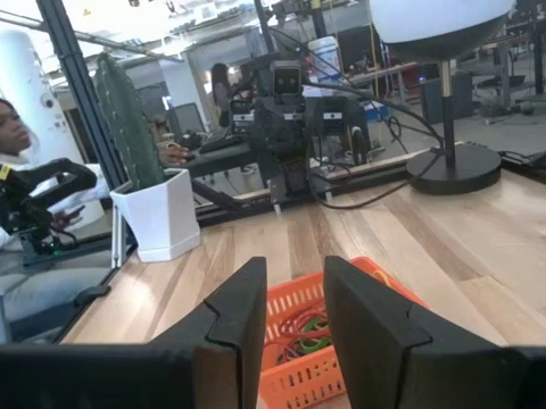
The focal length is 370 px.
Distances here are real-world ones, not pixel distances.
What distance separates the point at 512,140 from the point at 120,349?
390.6cm

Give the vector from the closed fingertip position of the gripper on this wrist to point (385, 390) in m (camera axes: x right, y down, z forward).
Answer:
(0.013, 0.015, -0.042)

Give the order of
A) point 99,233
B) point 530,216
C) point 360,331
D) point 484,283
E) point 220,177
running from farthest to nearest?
1. point 220,177
2. point 99,233
3. point 530,216
4. point 484,283
5. point 360,331

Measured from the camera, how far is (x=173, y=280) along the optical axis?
0.579m

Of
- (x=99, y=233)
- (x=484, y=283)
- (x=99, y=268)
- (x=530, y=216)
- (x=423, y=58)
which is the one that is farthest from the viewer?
(x=99, y=233)

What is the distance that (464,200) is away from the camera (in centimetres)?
59.0

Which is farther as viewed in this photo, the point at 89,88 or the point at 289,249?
the point at 89,88

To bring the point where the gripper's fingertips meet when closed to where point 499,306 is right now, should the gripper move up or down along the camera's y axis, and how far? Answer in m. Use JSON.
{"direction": "down", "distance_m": 0.077}

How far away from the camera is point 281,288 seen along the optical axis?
371 mm

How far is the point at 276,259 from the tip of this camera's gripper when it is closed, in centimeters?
45.5

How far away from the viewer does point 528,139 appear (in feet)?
10.504

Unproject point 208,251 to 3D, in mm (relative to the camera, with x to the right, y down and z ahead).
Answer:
(-115, 84, 654)

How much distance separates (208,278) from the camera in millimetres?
554

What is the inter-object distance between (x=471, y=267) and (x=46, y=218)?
0.817 meters

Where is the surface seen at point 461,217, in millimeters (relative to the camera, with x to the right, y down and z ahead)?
(272, 19, 539)

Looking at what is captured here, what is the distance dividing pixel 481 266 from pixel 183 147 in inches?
45.56

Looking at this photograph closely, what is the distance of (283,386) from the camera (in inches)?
10.52

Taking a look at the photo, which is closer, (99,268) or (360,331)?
(360,331)

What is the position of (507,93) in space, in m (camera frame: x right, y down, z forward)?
(2.527, -1.195, 4.028)

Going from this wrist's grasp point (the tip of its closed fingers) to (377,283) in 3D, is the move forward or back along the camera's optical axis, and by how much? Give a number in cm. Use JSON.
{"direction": "back", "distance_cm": 2.3}

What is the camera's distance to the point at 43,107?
3645 millimetres

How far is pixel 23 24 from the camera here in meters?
3.632

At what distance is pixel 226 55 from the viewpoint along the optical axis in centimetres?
434.7

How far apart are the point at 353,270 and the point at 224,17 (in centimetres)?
472.4

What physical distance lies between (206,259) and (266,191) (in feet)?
0.907

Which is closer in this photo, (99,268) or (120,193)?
(120,193)

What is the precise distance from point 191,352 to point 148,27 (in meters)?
4.828
